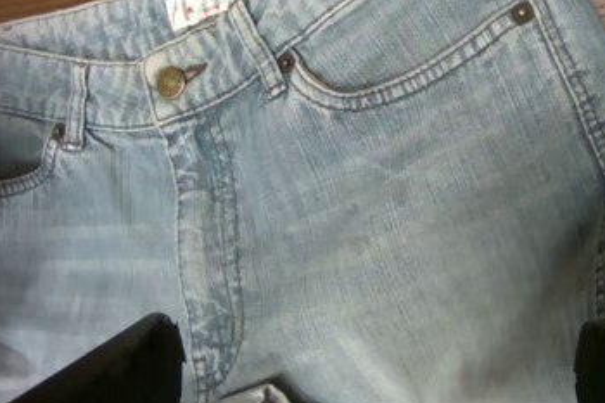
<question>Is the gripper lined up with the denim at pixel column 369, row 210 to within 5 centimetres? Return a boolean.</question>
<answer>false</answer>
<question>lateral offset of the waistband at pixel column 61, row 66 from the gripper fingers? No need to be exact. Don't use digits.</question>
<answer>left: nineteen centimetres</answer>
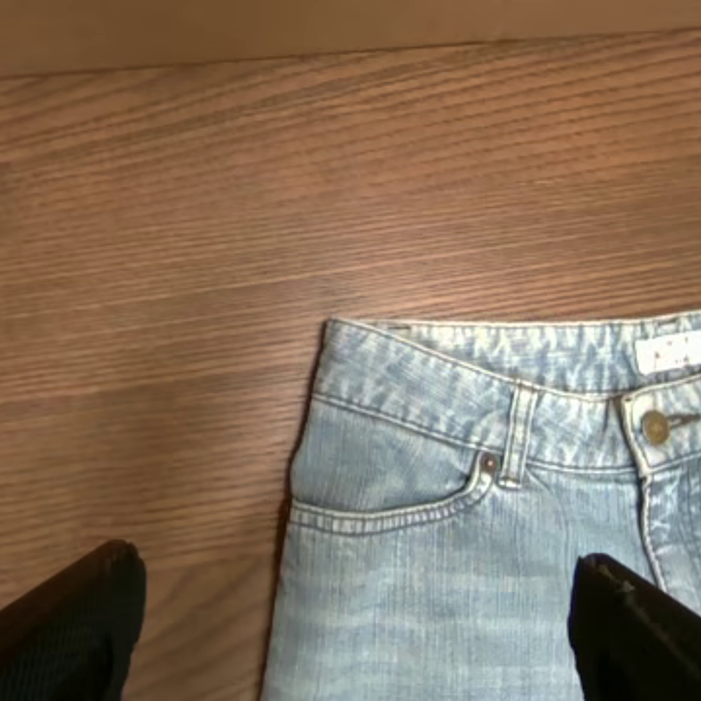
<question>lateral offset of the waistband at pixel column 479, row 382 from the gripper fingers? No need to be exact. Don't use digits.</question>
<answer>right: six centimetres</answer>
